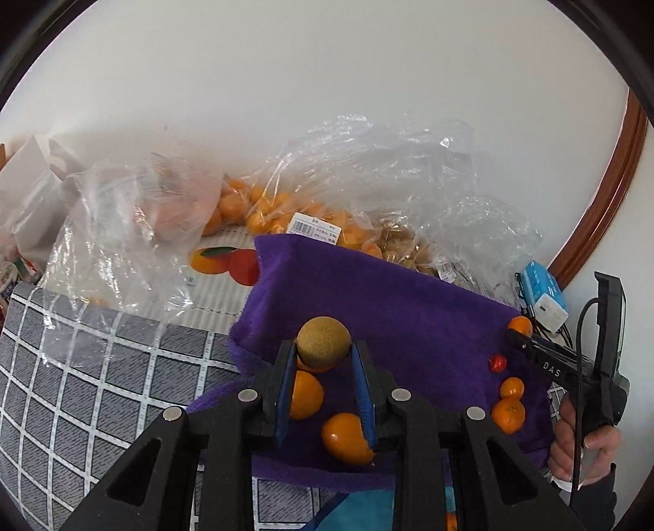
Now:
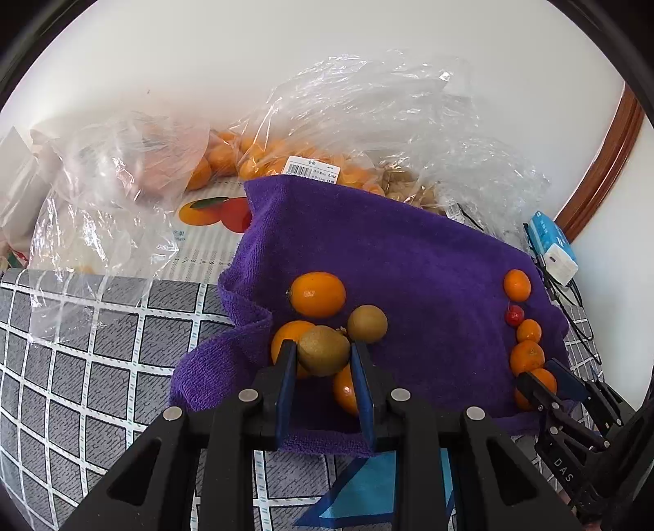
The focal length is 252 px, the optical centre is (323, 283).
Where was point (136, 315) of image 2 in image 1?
[148, 354]
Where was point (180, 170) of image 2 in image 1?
[194, 223]
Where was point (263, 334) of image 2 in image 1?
hidden
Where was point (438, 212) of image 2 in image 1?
[431, 272]
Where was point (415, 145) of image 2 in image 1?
[414, 204]
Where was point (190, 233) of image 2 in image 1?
[199, 280]
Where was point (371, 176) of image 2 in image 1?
[369, 236]
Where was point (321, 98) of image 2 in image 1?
[328, 156]
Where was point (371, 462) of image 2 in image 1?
[351, 497]
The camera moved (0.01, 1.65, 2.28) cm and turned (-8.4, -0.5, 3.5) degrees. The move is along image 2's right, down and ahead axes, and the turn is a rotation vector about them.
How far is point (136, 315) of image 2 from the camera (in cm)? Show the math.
Same point in image 1: (148, 354)
Lens distortion: too large to triangulate
Depth ≈ 13.8 cm
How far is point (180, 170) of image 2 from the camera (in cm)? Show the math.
Same point in image 1: (194, 223)
Lens distortion: too large to triangulate
Depth ≈ 16.9 cm
